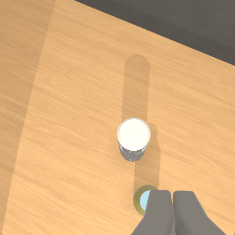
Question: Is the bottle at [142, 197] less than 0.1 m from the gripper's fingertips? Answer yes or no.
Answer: no

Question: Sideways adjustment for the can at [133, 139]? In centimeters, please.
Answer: left 3.7 cm

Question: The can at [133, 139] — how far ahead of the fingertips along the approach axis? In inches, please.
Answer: about 9.3 in

